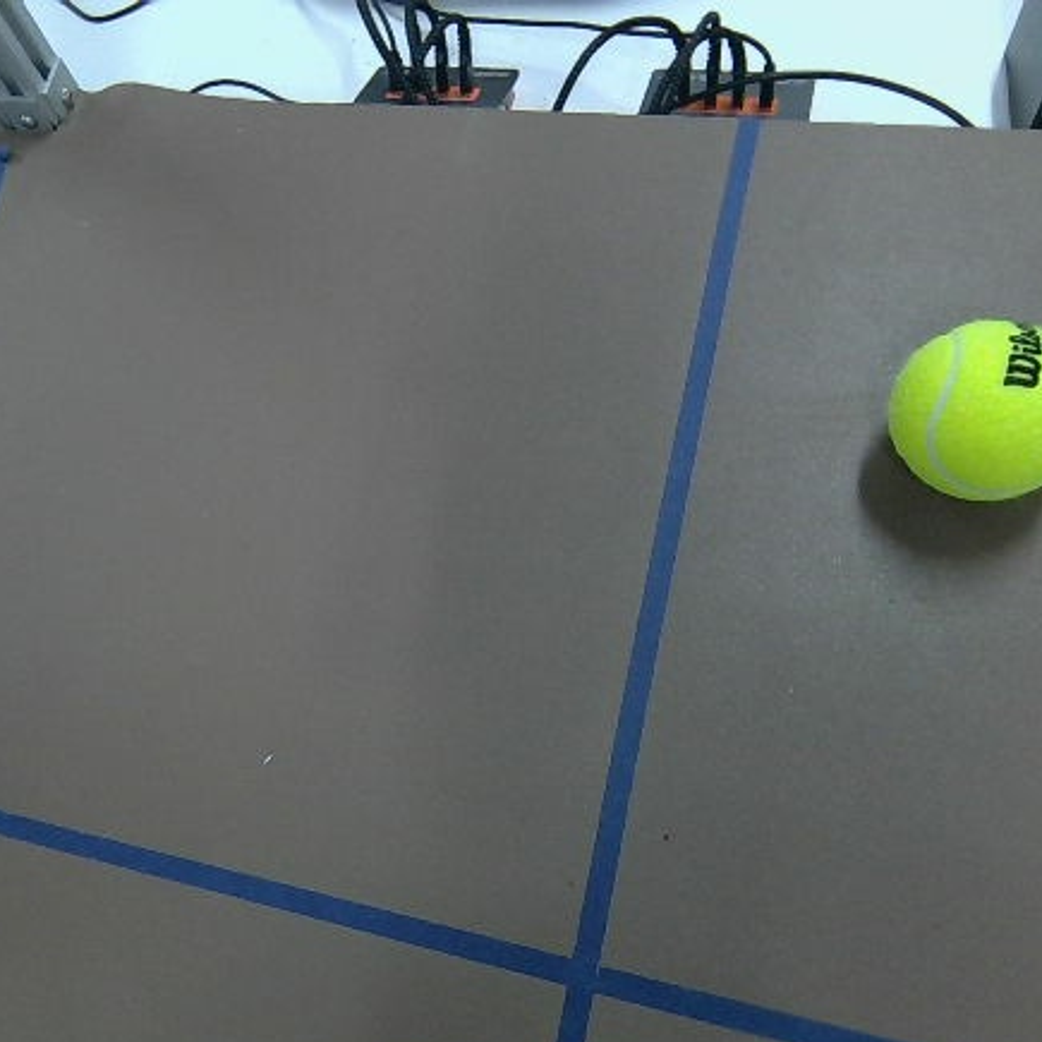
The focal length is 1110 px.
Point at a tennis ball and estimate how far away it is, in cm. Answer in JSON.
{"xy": [990, 413], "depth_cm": 39.6}
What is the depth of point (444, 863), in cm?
44.2
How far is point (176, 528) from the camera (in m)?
0.523
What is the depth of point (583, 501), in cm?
48.3
